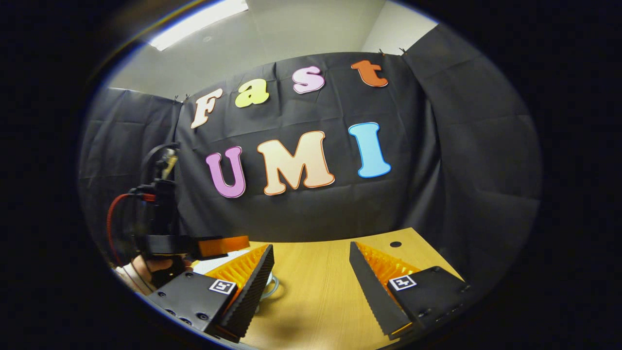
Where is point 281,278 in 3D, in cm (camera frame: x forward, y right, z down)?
(49.6, -11.7, 45.1)

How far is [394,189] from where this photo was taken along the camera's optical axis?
2.298 ft

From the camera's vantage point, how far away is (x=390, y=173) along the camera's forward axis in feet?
2.301

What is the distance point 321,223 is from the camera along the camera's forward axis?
768 millimetres

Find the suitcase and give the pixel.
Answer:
[216,264]

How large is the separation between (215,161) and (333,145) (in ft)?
2.308

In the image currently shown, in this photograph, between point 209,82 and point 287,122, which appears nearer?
point 287,122

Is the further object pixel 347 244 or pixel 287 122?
pixel 287 122

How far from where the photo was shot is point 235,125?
33.03 inches

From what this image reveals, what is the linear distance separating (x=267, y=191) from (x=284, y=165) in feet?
0.595

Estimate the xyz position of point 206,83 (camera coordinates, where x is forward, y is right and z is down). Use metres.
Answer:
(0.977, -1.021, -1.062)

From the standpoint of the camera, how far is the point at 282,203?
2.587 feet

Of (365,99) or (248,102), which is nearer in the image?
(365,99)

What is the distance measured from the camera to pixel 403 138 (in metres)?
0.690

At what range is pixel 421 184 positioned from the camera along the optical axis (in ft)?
2.252

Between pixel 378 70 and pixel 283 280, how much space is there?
55.54 inches

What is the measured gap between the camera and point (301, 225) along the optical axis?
0.786 m

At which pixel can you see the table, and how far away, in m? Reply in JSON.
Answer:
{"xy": [316, 291], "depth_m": 0.398}

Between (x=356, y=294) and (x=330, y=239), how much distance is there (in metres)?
0.430
